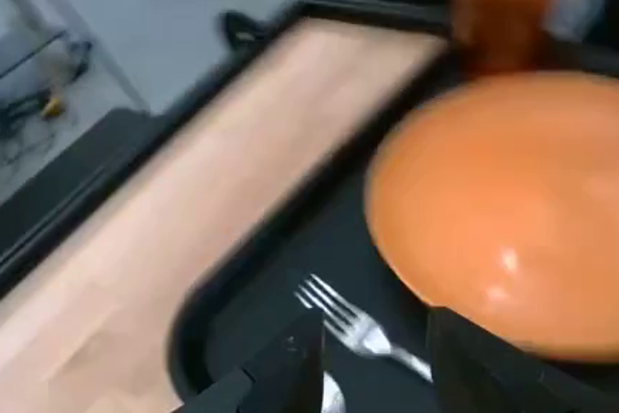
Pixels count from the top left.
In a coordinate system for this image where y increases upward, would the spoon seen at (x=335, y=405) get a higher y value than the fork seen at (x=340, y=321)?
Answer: no
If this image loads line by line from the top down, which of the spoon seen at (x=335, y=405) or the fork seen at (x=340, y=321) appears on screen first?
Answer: the fork
